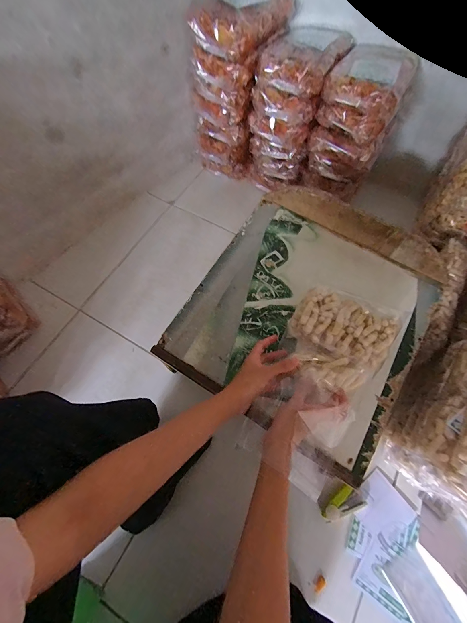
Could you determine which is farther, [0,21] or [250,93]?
[250,93]

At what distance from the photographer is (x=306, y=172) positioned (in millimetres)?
810

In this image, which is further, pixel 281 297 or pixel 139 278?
pixel 139 278

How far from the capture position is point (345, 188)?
754 millimetres

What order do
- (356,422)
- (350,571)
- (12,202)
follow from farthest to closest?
(12,202)
(350,571)
(356,422)

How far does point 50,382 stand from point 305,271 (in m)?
0.59

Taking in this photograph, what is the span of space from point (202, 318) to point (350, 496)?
17.50 inches

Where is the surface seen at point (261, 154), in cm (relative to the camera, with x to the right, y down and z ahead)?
(7.8, -43.8, 81.9)

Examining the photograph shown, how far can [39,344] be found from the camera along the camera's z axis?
27.06 inches

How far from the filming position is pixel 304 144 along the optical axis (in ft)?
2.47

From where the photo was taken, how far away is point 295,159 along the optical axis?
79.2 cm

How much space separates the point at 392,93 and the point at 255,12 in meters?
0.34

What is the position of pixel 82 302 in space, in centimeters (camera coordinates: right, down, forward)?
(-38.1, -2.2, 74.2)

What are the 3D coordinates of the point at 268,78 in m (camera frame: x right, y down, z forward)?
(0.078, -0.516, 0.649)

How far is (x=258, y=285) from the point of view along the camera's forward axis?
56.3 cm

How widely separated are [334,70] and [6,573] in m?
0.89

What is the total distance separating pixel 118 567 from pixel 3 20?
0.94m

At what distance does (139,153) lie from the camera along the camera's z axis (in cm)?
80.4

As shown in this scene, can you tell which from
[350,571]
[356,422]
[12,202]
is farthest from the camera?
[12,202]

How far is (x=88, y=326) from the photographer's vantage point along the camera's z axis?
2.344 ft

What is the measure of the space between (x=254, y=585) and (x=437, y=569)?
1.866ft

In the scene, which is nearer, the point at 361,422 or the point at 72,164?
the point at 361,422

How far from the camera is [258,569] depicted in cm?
30.2
